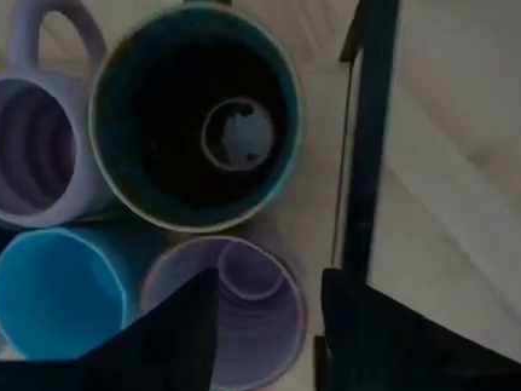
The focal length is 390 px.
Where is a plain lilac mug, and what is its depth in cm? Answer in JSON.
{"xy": [244, 302], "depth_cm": 25.6}
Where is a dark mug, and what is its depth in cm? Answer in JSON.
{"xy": [196, 115], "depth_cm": 27.1}
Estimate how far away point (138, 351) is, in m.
0.062
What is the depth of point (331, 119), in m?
0.262
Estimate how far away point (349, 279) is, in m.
0.098
